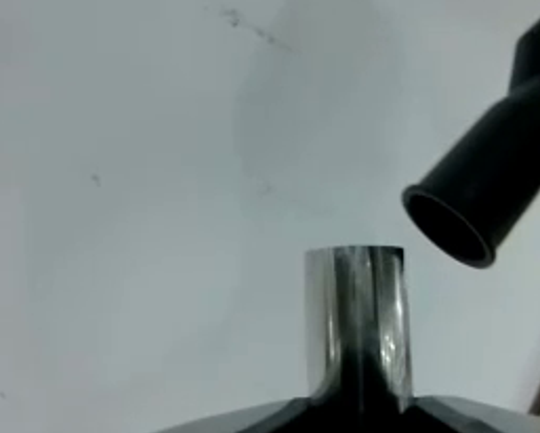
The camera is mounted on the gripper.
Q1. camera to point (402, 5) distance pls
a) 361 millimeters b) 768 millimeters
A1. a

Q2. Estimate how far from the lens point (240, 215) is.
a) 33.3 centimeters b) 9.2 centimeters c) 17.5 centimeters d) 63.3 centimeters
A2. a

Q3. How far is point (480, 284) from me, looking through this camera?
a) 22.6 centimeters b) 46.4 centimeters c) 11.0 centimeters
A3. b

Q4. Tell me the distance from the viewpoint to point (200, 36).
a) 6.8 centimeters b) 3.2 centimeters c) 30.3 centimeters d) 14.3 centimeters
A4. c

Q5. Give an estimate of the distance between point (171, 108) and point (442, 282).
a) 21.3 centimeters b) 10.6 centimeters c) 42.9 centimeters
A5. c

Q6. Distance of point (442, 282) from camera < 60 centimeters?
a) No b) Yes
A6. b

